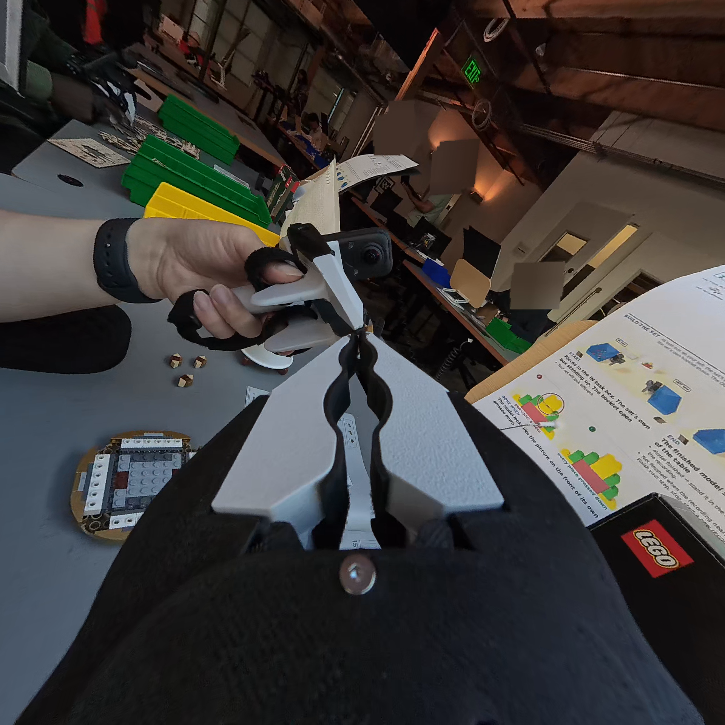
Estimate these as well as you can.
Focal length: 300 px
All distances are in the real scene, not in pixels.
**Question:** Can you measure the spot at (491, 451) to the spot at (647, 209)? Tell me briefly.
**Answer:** Around 210.2 inches.

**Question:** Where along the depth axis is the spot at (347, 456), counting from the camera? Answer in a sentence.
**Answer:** It's roughly 17.4 inches from the lens.

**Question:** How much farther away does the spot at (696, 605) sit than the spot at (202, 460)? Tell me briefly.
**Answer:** Just about 3.9 inches.

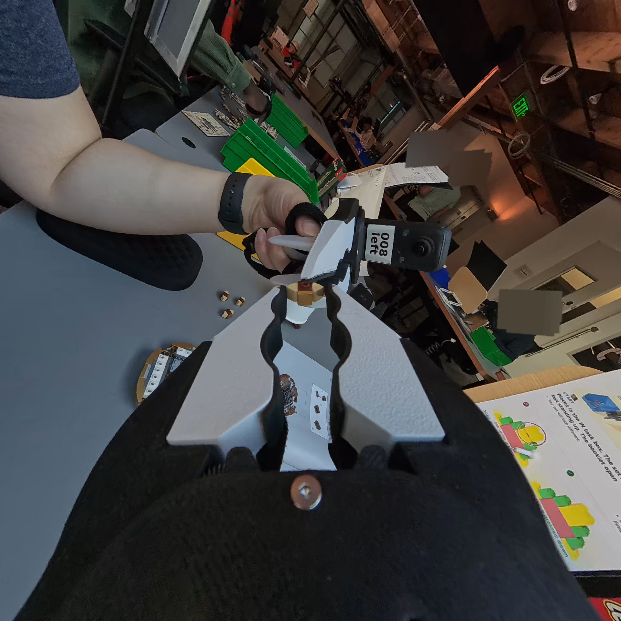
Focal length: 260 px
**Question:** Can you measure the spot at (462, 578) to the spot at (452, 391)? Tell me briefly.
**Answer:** Around 1.7 inches.

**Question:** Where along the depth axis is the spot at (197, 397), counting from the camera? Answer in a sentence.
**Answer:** It's roughly 2.9 inches from the lens.

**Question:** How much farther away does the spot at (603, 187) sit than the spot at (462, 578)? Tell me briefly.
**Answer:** Just about 147.3 inches.

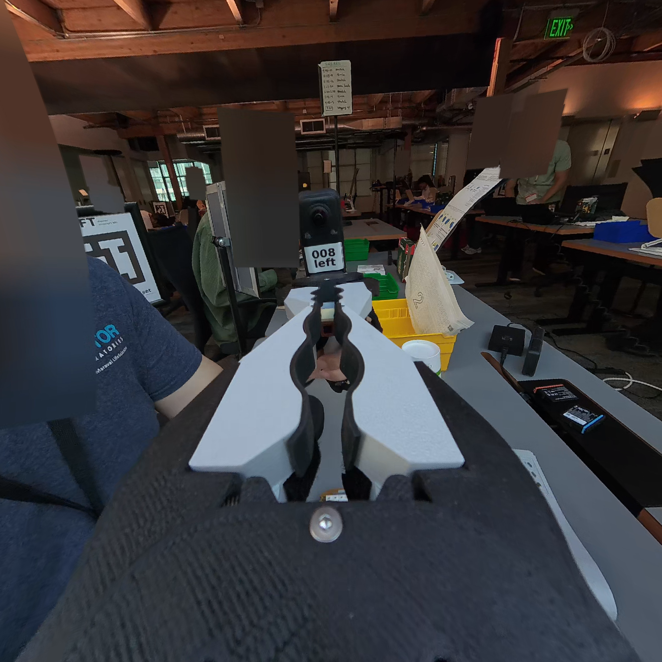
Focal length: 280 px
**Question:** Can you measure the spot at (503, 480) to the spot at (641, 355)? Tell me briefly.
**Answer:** Around 102.8 inches.

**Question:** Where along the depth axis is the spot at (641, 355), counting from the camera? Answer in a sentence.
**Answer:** It's roughly 70.3 inches from the lens.

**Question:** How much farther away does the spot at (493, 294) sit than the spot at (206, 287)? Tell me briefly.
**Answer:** Just about 68.3 inches.

